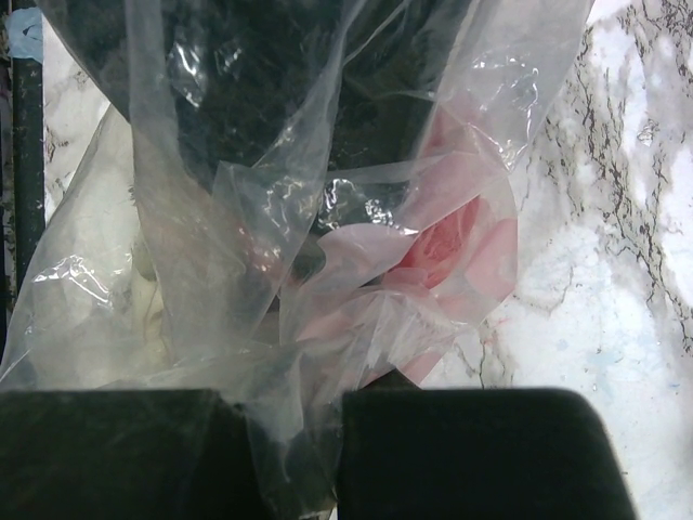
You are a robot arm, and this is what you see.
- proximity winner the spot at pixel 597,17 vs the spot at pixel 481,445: the spot at pixel 481,445
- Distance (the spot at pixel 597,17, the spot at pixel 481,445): 22 centimetres
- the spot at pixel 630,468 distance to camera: 18 centimetres
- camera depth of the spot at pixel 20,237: 20 centimetres
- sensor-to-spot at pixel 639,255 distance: 18 centimetres
